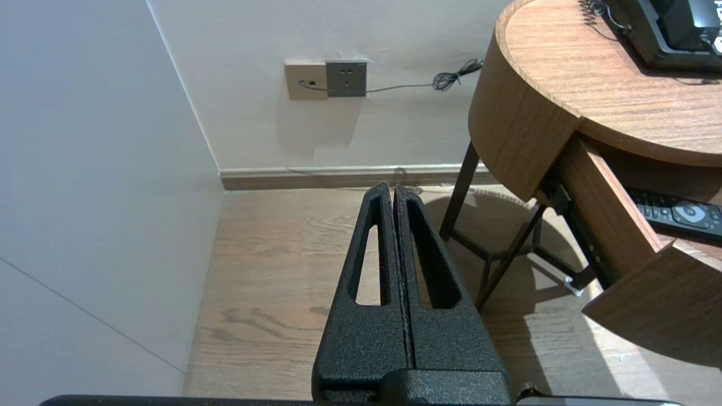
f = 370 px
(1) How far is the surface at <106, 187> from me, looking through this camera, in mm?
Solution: 545
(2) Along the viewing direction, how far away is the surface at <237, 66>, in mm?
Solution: 770
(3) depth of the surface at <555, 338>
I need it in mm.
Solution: 835
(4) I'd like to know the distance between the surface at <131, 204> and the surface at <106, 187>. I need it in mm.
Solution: 67
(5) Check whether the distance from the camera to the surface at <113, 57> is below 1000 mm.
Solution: yes
